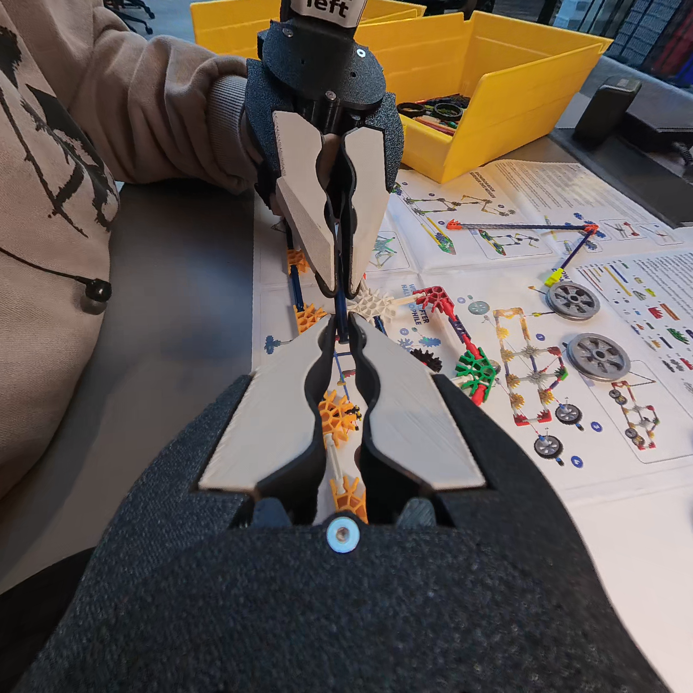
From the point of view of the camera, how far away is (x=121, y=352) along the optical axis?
203mm

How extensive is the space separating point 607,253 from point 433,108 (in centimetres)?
33.5

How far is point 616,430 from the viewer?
7.23 inches

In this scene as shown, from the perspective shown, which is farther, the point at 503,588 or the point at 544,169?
the point at 544,169

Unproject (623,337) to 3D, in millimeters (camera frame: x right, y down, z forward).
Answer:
(215, -7, 225)

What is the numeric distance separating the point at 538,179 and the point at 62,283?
477 millimetres

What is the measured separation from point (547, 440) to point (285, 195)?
0.207 meters

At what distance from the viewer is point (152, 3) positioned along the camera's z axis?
12.299 feet

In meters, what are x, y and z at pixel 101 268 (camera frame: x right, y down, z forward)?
(-0.186, -0.059, 0.221)

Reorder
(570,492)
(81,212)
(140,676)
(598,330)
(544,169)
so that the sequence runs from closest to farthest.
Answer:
(140,676) → (570,492) → (81,212) → (598,330) → (544,169)

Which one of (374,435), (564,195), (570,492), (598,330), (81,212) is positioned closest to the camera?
(374,435)

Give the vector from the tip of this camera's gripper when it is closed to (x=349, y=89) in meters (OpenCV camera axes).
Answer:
(0.002, -0.133, 0.014)

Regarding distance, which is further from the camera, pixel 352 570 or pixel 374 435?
pixel 374 435

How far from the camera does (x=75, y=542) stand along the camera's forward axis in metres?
0.141

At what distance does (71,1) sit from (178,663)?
40.7 centimetres

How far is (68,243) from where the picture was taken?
190 mm

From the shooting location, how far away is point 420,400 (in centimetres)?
8.6

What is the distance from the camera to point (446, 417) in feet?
0.262

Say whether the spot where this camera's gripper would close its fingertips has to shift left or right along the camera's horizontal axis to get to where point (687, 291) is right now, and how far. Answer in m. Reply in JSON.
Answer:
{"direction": "right", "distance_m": 0.299}

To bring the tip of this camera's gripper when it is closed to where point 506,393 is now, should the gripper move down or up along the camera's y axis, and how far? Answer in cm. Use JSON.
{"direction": "down", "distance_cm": 4.6}

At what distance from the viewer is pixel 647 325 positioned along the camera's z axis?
0.236m

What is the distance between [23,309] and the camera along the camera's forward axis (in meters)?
0.156

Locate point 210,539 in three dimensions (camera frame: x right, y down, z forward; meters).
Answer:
(-0.024, 0.034, 0.051)

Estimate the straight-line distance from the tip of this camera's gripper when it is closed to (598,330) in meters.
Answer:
0.213

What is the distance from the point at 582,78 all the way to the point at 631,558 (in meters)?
0.544

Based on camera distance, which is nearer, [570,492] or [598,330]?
[570,492]

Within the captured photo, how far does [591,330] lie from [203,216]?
14.39 inches
